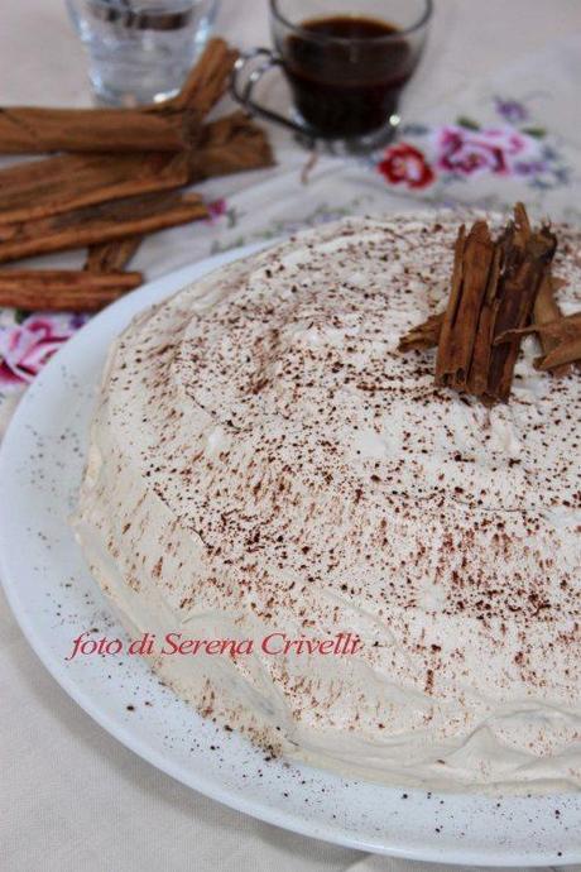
The cinnamon stick at (493,310) has a depth from the camera of 19.4 in.
The glass cup handle at (250,81) has a depth from the camera of 26.0 in.
Point (54,157) has a depth from the camera of 25.1 in.
Point (110,532) has a depth from the camera of 19.3 in.
Point (374,326) has a depth from the camera of 19.6 in.
Point (539,320) has a depth from the camera of 19.6 in.
The actual distance between the cinnamon stick at (493,310) and point (110,532) is close to 5.0 in.
The estimated distance from point (54,157) to the glass cup handle at (250,81) is 3.3 in.
